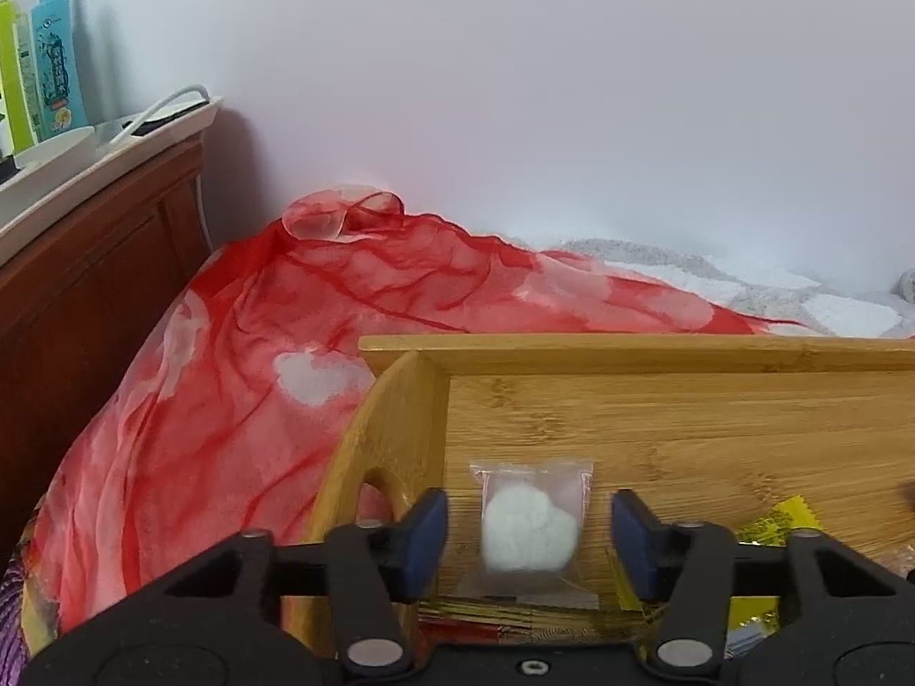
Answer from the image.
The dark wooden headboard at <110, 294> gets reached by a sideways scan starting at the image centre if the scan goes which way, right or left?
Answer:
left
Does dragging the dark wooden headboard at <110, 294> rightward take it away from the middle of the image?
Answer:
no
